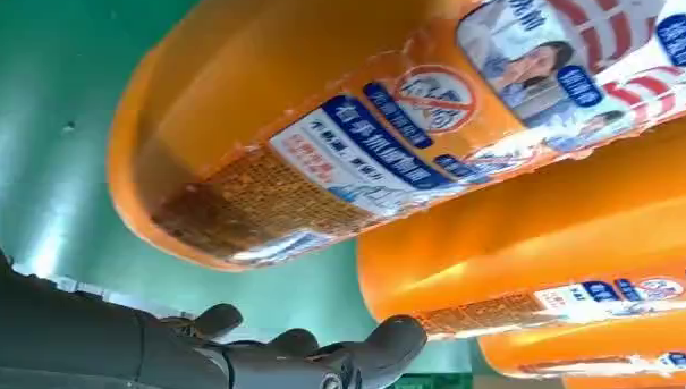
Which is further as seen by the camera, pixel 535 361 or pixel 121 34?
pixel 535 361

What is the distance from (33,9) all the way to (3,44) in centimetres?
2.9

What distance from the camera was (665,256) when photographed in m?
0.161

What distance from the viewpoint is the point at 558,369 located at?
0.294m

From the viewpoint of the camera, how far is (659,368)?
27.5 centimetres

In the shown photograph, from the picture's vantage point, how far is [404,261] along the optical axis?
0.693 feet

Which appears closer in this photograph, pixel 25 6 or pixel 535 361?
pixel 25 6

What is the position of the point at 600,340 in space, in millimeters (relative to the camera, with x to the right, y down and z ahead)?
(135, 78, 267)

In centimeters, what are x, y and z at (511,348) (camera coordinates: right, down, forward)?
(9.8, 9.1, 29.3)

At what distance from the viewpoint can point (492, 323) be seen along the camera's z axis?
8.35 inches

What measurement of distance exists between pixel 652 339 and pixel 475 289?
0.122 m

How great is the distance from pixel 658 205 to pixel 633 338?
0.132 metres

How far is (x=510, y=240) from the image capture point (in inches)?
7.14

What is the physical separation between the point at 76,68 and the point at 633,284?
0.221 m

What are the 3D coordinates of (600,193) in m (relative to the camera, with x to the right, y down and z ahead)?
(0.083, 0.000, 0.167)

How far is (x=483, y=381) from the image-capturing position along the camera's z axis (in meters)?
0.804

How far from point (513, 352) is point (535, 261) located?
5.45 inches

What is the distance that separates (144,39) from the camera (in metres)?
0.174

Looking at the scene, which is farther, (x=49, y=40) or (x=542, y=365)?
(x=542, y=365)

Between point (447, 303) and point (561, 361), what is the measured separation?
4.96 inches

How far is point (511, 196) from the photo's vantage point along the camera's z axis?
0.185 metres
